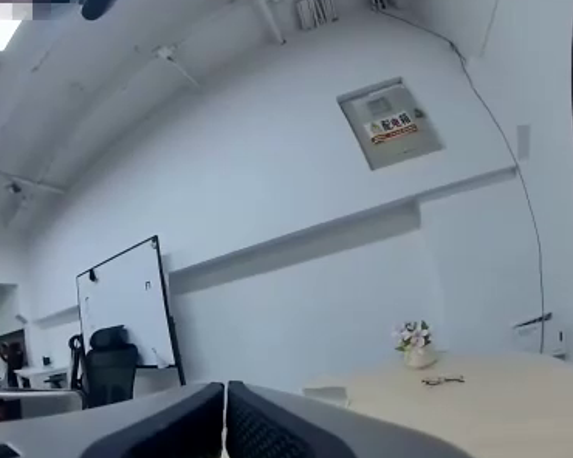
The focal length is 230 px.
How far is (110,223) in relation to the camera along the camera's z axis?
6.140 feet

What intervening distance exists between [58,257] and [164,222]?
2.12 metres

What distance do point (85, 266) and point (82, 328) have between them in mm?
698

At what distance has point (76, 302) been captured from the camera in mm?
1830

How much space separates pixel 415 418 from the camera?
437 mm

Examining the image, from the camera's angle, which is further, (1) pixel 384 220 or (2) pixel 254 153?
(2) pixel 254 153

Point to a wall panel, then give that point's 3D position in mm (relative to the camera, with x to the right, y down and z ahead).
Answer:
(392,123), at (636, -630, 1363)

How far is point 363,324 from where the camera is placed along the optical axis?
1.26 m

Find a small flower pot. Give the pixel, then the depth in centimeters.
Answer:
(412, 338), 76.4 centimeters

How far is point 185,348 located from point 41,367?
3131 millimetres

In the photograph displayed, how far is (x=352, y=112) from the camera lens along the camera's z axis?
1.45 metres

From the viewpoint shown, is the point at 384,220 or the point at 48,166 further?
the point at 48,166

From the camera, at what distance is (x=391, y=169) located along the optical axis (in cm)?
127.4

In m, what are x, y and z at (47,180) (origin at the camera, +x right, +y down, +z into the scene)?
(-2.990, -0.799, 2.063)

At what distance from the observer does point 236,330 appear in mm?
1439

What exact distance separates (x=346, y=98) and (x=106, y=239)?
2.34 meters

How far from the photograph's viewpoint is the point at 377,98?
1.43 metres

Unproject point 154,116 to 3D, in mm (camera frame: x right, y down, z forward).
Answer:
(-1228, -1159, 2000)

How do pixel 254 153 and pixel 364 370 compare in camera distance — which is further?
pixel 254 153
